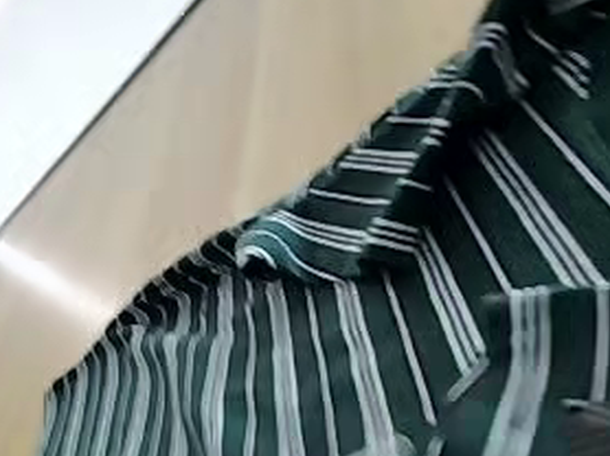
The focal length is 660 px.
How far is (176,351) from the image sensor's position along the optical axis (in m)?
0.336

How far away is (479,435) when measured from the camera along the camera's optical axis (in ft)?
0.572

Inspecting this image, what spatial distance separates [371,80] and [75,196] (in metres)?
0.451

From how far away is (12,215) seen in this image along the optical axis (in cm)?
93.6

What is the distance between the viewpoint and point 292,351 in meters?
0.269

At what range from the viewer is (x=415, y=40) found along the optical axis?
14.90 inches

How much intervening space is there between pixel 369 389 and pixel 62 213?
58.1 centimetres

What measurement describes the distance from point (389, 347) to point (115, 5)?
0.712m

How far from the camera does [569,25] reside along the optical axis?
0.930ft

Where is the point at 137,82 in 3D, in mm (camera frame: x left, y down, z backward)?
(207, -177, -836)

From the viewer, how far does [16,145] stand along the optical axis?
2.931ft

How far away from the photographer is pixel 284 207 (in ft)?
1.046

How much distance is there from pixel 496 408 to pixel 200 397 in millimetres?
153

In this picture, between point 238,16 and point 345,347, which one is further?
point 238,16

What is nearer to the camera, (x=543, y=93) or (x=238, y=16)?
(x=543, y=93)

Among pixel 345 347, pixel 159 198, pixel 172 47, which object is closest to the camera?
pixel 345 347

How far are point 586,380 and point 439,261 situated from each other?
8.5 cm

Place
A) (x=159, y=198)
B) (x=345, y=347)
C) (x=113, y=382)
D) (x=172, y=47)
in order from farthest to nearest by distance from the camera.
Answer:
(x=172, y=47), (x=159, y=198), (x=113, y=382), (x=345, y=347)

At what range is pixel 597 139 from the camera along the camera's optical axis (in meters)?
0.238

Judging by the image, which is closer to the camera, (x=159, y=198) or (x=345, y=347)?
(x=345, y=347)

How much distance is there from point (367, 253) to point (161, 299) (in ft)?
0.537

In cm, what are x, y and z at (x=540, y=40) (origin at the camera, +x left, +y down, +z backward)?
(-8.9, -7.0, -28.4)

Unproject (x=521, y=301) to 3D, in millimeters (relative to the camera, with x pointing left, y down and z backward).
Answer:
(-57, 20, -185)
